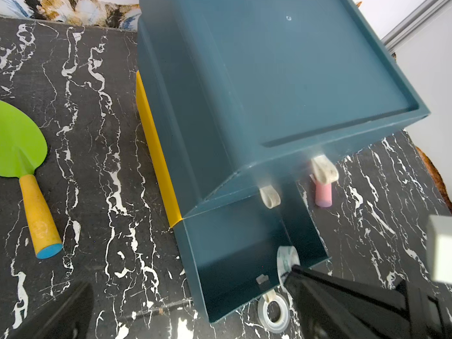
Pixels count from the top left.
Do you have the green trowel in sight?
yes

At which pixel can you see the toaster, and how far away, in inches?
toaster not visible

